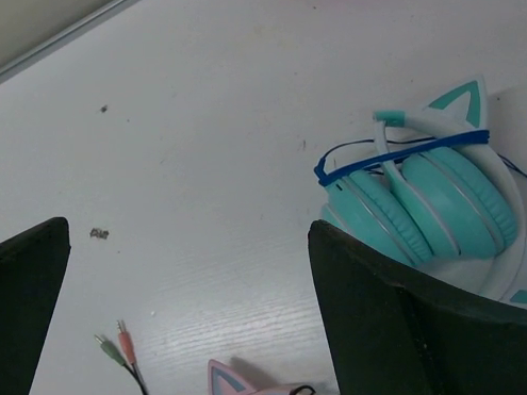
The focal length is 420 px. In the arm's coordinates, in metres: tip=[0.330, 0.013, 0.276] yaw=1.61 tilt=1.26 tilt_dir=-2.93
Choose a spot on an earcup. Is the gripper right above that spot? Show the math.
Earcup: at (483, 193)
Going straight down, the gripper lands at: (338, 286)
Error right in the picture ~ 0.113 m
Error up in the picture ~ 0.050 m
Picture right, in the arm's axes = (cos(yaw), sin(yaw)) = (cos(1.61), sin(1.61)) = (-0.039, 0.999)
Picture up, in the arm's axes = (-sin(yaw), cos(yaw)) = (-0.999, -0.039)
Move = error right * picture right + error up * picture up = 0.113 * (-0.039, 0.999) + 0.050 * (-0.999, -0.039) = (-0.054, 0.111) m
New position = tip + move = (0.330, 0.013) + (-0.054, 0.111) = (0.276, 0.124) m
Length of the move = sqrt((-0.054)**2 + 0.111**2) = 0.123 m
Lined up (within 0.02 m)? 0.123 >= 0.02, so no
